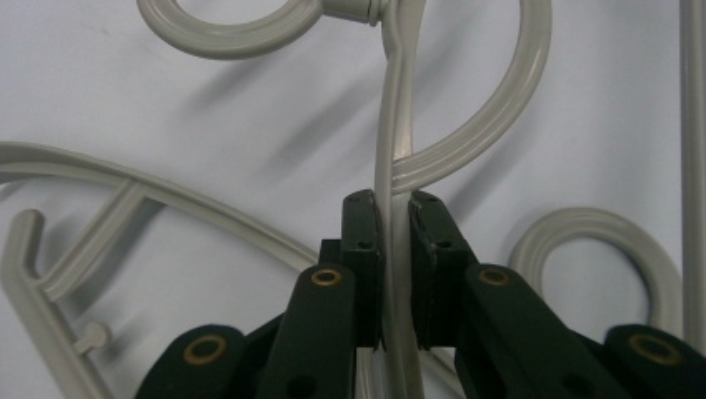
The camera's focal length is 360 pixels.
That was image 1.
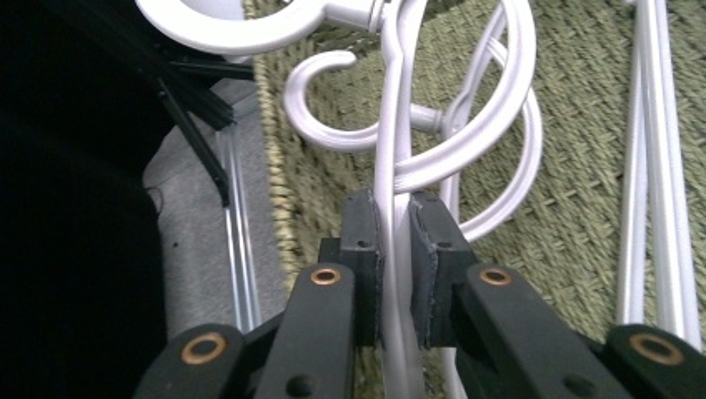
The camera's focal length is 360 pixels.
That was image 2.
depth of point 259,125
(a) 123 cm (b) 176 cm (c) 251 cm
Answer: (a)
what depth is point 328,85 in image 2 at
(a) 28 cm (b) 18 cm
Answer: (a)
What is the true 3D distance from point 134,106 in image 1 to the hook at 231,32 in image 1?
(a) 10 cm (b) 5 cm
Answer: (a)
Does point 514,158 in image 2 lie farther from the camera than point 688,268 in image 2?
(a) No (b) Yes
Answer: (b)
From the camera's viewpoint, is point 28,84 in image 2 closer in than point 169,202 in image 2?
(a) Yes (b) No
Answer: (a)
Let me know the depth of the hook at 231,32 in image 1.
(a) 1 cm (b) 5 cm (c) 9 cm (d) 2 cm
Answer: (c)
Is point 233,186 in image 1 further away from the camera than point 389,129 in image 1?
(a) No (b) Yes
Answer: (b)
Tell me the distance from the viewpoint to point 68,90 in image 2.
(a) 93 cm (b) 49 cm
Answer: (a)
